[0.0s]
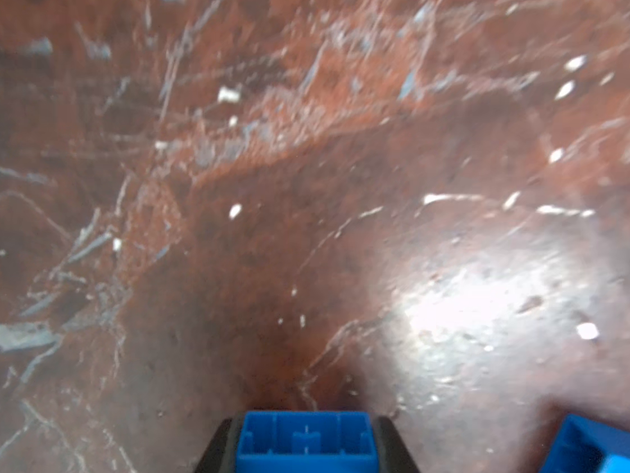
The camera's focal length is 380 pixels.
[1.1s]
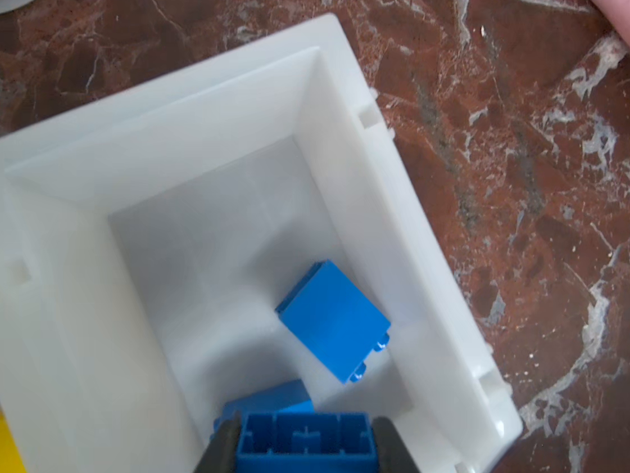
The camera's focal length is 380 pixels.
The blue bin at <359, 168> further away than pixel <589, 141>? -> No
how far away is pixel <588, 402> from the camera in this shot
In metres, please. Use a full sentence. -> The distance between the camera and pixel <588, 402> comes out to 0.215 meters.
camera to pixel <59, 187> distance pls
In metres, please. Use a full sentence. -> Looking through the camera, pixel <59, 187> is about 0.124 meters away.
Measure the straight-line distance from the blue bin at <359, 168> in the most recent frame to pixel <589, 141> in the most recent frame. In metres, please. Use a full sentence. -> The blue bin at <359, 168> in the most recent frame and pixel <589, 141> in the most recent frame sit about 0.180 meters from each other.
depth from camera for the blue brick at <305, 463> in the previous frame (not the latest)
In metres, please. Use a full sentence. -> The camera is separated from the blue brick at <305, 463> in the previous frame (not the latest) by 0.083 meters.
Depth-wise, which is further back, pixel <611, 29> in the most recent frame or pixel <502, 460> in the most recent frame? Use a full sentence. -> Ranking pixel <611, 29> in the most recent frame and pixel <502, 460> in the most recent frame by depth, the farther comes out as pixel <611, 29> in the most recent frame.
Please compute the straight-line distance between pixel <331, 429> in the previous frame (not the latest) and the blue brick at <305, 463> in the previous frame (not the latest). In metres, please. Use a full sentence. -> A string stretched from pixel <331, 429> in the previous frame (not the latest) to the blue brick at <305, 463> in the previous frame (not the latest) would measure 0.012 meters.
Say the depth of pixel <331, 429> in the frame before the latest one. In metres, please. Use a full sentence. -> Pixel <331, 429> in the frame before the latest one lies at roughly 0.093 meters from the camera.
